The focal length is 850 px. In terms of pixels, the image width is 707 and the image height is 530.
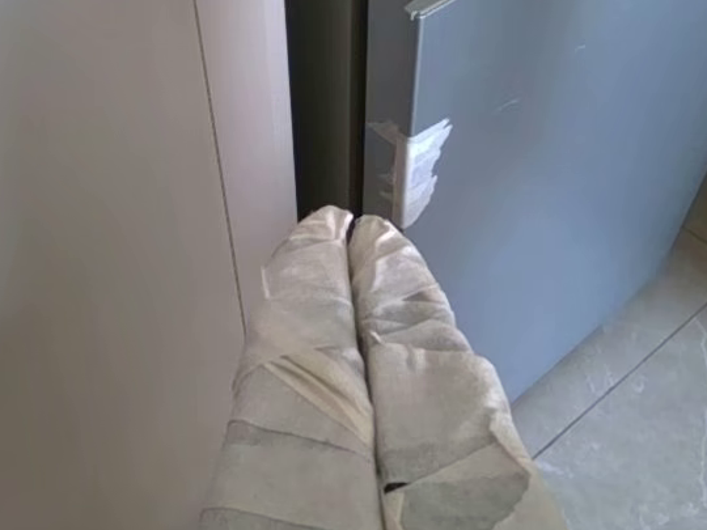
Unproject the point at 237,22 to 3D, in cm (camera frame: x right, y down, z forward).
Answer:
(-7.4, -15.1, 53.7)

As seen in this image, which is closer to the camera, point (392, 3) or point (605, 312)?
point (392, 3)

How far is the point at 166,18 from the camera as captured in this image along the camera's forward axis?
0.49 metres

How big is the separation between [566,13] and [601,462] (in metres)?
0.74

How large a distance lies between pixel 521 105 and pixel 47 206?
367mm

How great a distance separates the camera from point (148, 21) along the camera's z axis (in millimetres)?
483

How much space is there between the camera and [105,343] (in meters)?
0.64

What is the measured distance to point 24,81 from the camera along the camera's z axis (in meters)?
0.45

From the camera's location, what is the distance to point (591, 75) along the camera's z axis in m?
0.74

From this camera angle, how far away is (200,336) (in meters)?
0.72

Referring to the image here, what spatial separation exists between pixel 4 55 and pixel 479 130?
35.5 cm

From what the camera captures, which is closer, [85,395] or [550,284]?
[85,395]

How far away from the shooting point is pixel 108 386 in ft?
2.19

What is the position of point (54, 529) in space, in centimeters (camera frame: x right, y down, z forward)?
(-26.8, 23.6, 74.3)

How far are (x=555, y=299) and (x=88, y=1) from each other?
0.73 m

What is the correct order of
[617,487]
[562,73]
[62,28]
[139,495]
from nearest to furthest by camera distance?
1. [62,28]
2. [562,73]
3. [139,495]
4. [617,487]

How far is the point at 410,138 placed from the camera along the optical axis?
60.0cm

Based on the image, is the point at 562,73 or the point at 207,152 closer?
the point at 207,152

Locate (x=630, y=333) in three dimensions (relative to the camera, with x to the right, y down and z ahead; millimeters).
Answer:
(406, 102, 1329)

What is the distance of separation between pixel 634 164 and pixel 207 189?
531mm

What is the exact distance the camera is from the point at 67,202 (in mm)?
520

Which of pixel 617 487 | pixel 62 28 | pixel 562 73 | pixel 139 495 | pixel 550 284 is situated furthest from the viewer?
pixel 617 487

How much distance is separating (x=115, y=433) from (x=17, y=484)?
9.1 cm
